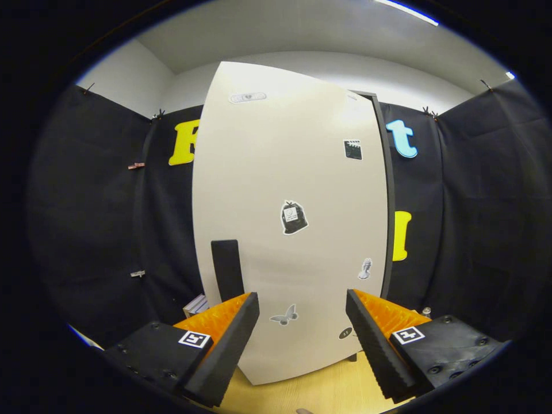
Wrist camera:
(1) The surface at <371, 301> is how far from the camera?
Solution: About 10 cm.
(2) Tell me the distance between the camera and the surface at <426, 330>.
Solution: Close to 5 cm.
(3) The surface at <382, 240> is how far from the camera?
Solution: Maybe 36 cm.
(4) Tell me the distance from the viewpoint to the surface at <441, 134>.
Solution: Roughly 76 cm.
(5) How far away from the viewer does the surface at <171, 207> sit?
Solution: It's roughly 94 cm from the lens.
(6) distance the surface at <176, 172> and the surface at <382, 240>
Solution: Just about 104 cm.
